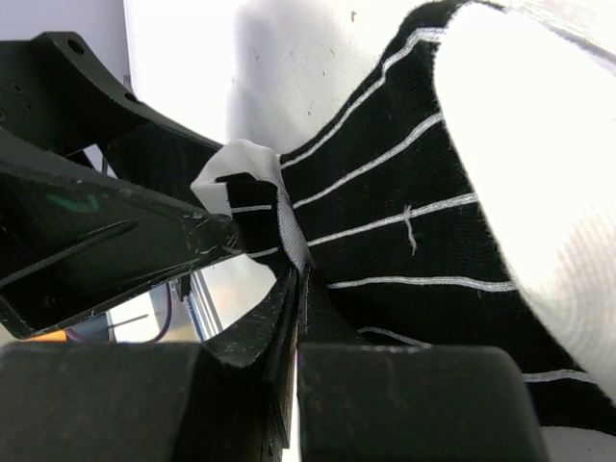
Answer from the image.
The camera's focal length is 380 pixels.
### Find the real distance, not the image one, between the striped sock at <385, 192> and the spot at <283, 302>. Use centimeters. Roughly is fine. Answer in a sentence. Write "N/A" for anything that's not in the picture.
Going straight from the striped sock at <385, 192> to the spot at <283, 302> covers 4 cm.

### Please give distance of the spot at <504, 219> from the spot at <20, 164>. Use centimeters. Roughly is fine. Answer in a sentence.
Between the spot at <504, 219> and the spot at <20, 164>, the distance is 13 cm.

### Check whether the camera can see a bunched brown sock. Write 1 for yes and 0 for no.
0

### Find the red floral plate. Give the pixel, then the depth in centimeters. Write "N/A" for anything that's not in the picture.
N/A

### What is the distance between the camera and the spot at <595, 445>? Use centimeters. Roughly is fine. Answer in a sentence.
The distance from the camera to the spot at <595, 445> is 7 cm.

